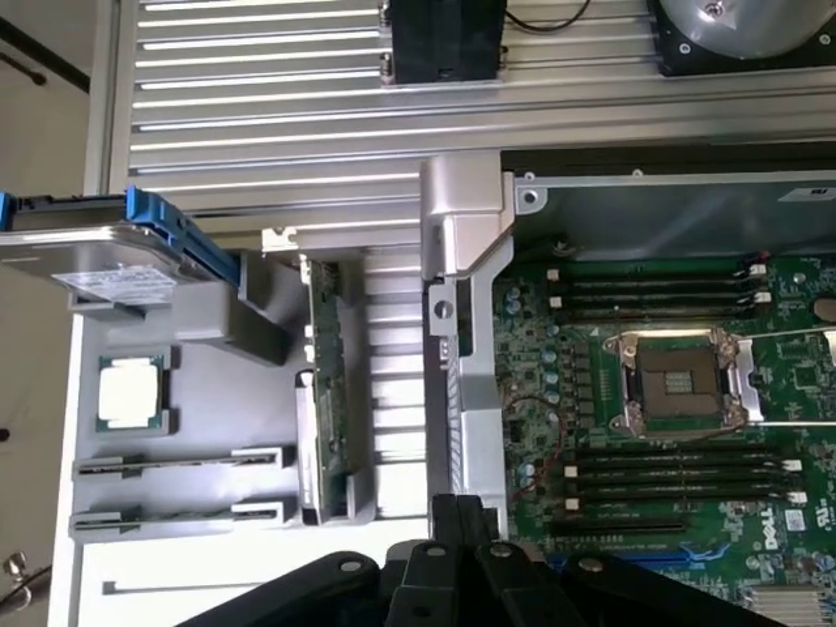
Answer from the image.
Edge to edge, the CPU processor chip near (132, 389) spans 4.9 cm.
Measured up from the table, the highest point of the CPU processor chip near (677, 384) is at 2.3 cm.
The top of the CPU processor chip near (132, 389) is 2.1 cm above the table.
